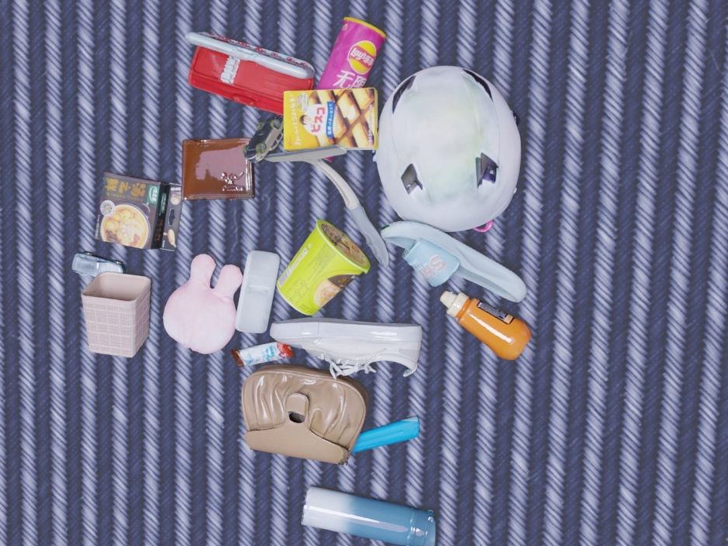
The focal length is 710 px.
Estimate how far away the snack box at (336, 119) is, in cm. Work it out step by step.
Endpoints: (283, 119), (378, 118)
Actual size ≈ 14.1 cm
Size in pixels = √((378 − 283)² + (119 − 118)²) = 95 px
Distance = focal length × actual size / size in pixels = 710 × 14.1 / 95 = 105.4 cm
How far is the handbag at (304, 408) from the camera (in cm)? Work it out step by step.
Endpoints: (242, 413), (366, 413)
Actual size ≈ 19.8 cm
Size in pixels = 366 − 242 = 124 px
Distance = focal length × actual size / size in pixels = 710 × 19.8 / 124 = 113.4 cm
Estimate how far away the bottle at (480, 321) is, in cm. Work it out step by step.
Endpoints: (441, 294), (524, 347)
Actual size ≈ 15.5 cm
Size in pixels = √((524 − 441)² + (347 − 294)²) = 98 px
Distance = focal length × actual size / size in pixels = 710 × 15.5 / 98 = 112.3 cm
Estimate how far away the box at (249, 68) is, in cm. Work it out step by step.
Endpoints: (185, 37), (315, 75)
Actual size ≈ 21.0 cm
Size in pixels = √((315 − 185)² + (75 − 37)²) = 135 px
Distance = focal length × actual size / size in pixels = 710 × 21.0 / 135 = 110.4 cm
